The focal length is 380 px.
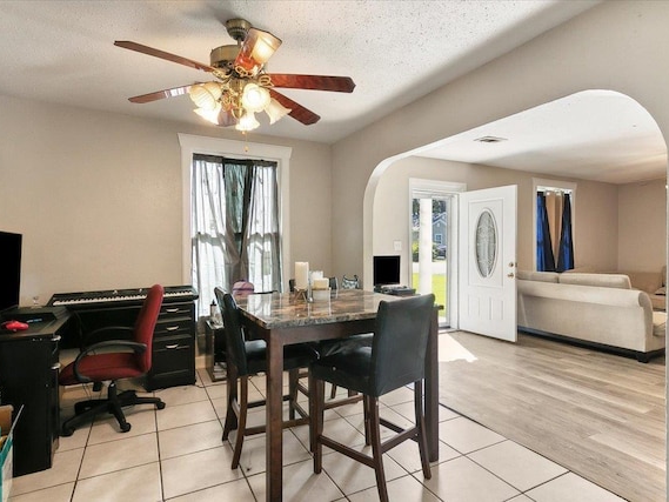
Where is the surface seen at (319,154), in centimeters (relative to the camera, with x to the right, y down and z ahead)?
(-19, -125, 488)

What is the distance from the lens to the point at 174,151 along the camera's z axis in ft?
13.5

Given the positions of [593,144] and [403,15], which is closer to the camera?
[403,15]

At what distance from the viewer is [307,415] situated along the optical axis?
8.06 ft

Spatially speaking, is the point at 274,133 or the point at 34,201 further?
the point at 274,133

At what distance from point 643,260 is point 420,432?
7488mm

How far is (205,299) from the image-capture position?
14.3ft

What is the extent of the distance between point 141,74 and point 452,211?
442 centimetres

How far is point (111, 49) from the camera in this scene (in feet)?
8.42

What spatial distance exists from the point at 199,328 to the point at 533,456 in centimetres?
344

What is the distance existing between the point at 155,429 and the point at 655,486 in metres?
3.16

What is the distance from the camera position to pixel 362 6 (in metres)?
2.06

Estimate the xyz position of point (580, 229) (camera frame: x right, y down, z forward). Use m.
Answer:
(4.68, -0.40, 7.02)

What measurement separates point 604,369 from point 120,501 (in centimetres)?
441

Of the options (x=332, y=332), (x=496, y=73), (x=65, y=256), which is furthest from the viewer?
(x=65, y=256)

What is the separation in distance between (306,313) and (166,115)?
2986 millimetres

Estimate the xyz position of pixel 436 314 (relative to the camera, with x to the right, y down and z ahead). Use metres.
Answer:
(0.67, 0.41, 2.43)

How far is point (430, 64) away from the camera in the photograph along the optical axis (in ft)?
8.80

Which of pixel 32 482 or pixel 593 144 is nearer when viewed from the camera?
pixel 32 482

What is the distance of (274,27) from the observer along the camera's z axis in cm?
228

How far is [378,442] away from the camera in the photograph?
74.1 inches

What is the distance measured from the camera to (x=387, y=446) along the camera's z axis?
1.96 meters

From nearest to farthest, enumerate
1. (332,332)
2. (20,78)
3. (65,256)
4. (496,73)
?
(332,332) → (496,73) → (20,78) → (65,256)
